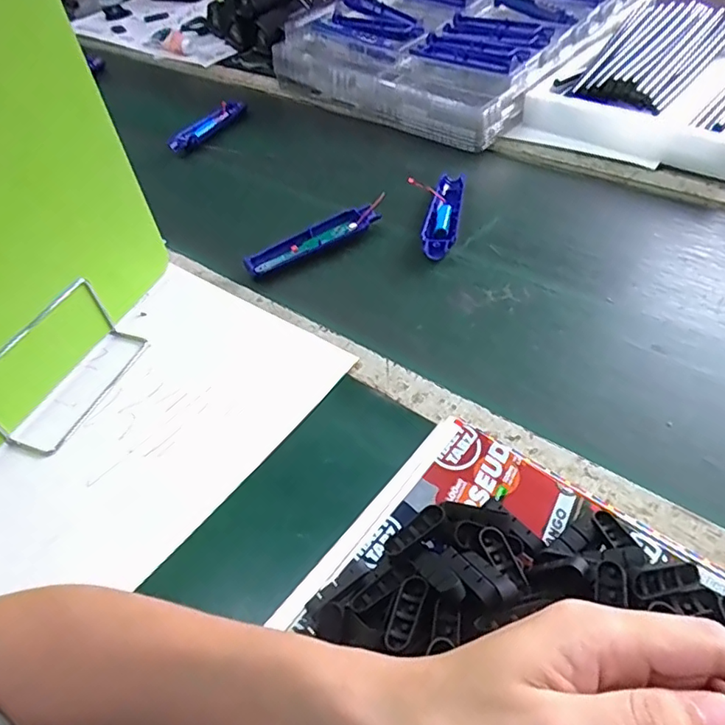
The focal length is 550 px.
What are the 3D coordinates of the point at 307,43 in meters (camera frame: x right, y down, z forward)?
(-0.096, -0.556, 0.960)

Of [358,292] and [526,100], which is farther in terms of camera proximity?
[526,100]

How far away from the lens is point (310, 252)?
25.64 inches

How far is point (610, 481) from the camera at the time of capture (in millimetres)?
423

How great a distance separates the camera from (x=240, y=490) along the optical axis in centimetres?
44.6

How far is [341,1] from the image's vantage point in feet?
3.33

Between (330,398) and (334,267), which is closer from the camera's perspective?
(330,398)

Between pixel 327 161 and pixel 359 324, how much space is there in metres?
0.38

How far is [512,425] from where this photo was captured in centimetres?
46.1

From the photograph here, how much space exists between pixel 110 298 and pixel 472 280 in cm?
39.1

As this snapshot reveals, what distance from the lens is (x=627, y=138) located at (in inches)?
29.20

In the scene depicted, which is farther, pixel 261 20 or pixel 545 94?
pixel 261 20

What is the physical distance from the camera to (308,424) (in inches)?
19.01

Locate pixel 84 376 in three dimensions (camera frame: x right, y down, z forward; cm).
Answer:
(-27.6, 1.4, 54.6)

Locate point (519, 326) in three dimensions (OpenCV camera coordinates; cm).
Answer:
(15.7, -3.6, 54.9)

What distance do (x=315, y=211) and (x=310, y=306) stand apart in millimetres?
283

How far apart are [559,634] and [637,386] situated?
0.35 metres

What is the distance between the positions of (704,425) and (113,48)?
1.44 m

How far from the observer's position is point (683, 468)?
1.463ft

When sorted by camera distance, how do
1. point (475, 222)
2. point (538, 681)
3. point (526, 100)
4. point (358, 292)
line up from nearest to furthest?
point (538, 681) < point (358, 292) < point (475, 222) < point (526, 100)

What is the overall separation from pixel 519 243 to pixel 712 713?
1.769 feet

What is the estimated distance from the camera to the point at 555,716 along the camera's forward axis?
0.17 metres

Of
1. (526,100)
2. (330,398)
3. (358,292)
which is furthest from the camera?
(526,100)
